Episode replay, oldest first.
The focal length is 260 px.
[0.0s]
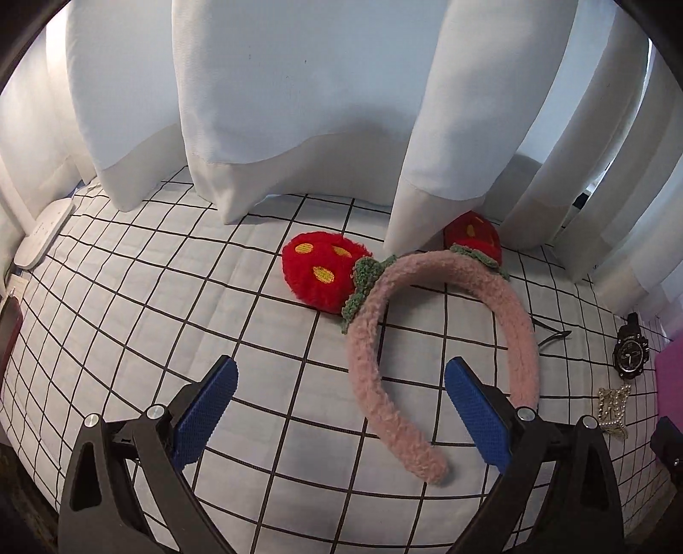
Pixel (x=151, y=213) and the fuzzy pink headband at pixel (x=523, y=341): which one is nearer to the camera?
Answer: fuzzy pink headband at pixel (x=523, y=341)
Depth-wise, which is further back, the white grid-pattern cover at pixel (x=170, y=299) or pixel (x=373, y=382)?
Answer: white grid-pattern cover at pixel (x=170, y=299)
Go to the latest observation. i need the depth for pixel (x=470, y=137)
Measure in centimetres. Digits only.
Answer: 12.3
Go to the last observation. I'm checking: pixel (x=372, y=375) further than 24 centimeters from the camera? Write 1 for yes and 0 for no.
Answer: 0
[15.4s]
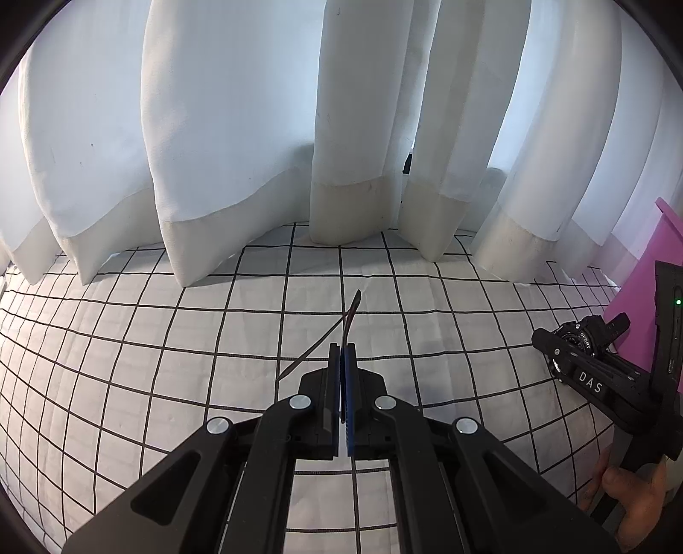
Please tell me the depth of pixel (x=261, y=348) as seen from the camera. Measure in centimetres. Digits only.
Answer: 17.1
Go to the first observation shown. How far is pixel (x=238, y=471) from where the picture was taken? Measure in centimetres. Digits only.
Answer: 12.0
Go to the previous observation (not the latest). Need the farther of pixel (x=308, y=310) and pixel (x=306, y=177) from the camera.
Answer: pixel (x=306, y=177)
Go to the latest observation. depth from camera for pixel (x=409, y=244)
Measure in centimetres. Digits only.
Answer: 26.0
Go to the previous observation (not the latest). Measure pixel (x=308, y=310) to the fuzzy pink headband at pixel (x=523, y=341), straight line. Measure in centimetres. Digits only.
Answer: 16.2
